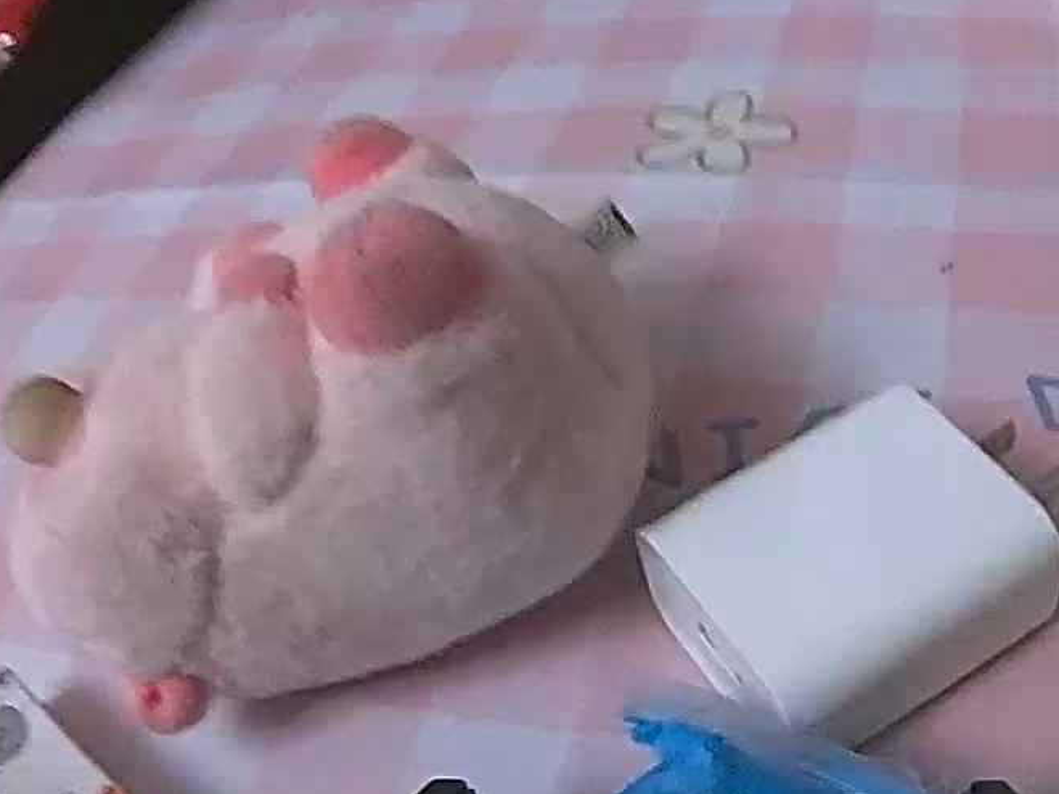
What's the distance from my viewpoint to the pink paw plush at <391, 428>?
The depth is 15 cm.

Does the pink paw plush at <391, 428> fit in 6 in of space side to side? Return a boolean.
true

